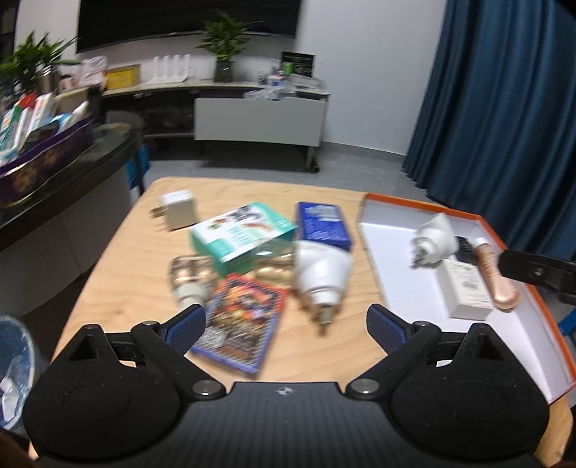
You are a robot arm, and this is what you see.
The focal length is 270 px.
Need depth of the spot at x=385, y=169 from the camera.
Around 1.72 m.
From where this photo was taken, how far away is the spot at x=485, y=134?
It's about 1.01 m away.
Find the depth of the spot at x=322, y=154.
Maybe 1.74 m.
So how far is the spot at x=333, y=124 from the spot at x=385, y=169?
Just about 0.47 m.
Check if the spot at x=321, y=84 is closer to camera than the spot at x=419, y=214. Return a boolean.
False
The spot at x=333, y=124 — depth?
Approximately 1.68 m.
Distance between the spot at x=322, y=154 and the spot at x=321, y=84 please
That's roughly 0.48 m.
